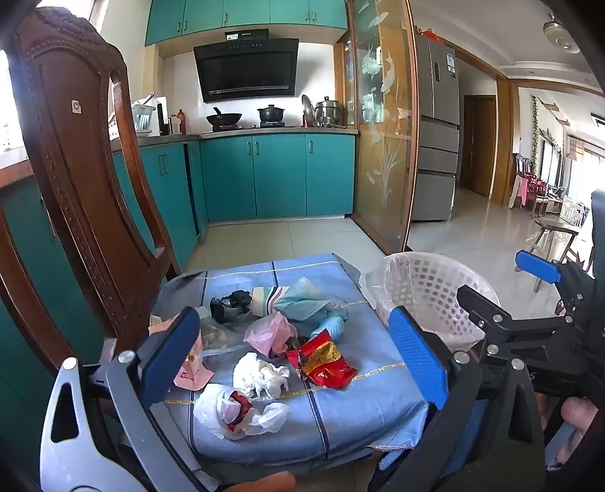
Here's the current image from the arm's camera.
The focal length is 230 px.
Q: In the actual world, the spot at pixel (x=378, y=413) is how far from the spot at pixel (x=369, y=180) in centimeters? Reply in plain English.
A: Straight line: 164 centimeters.
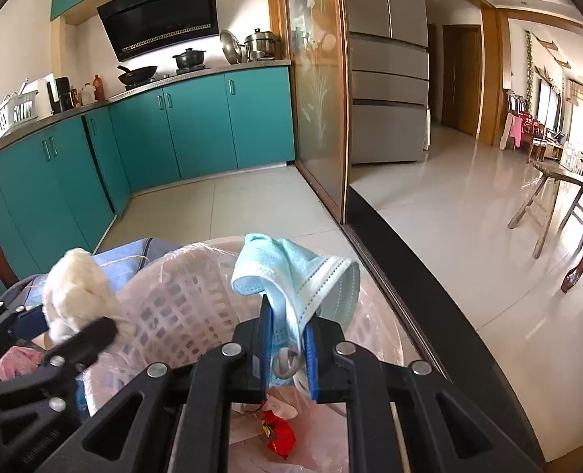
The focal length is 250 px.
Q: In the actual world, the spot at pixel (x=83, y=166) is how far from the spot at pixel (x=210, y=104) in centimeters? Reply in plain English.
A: Straight line: 88 centimeters.
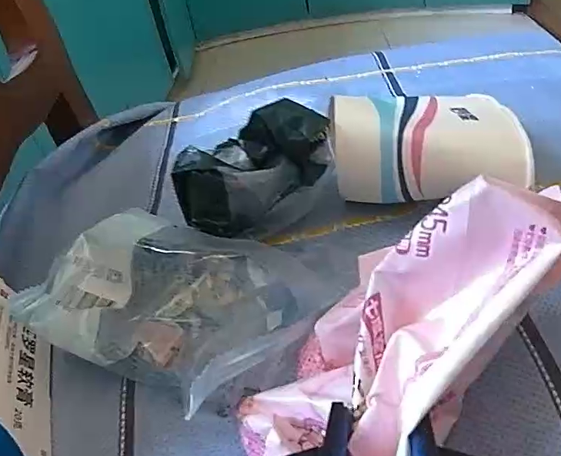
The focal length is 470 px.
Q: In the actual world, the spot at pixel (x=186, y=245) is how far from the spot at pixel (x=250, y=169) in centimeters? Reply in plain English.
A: Straight line: 4 centimeters.
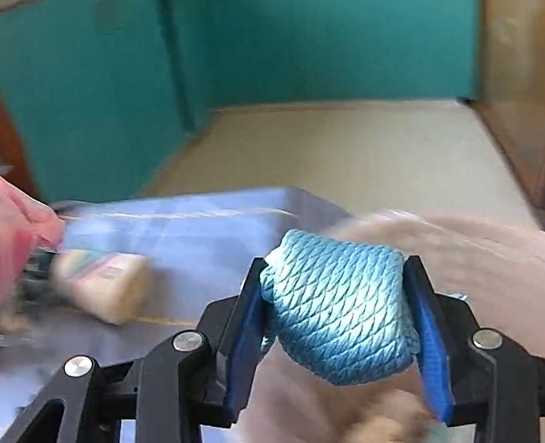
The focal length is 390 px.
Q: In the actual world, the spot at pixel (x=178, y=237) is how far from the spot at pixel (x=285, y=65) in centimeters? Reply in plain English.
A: Straight line: 145 centimeters.
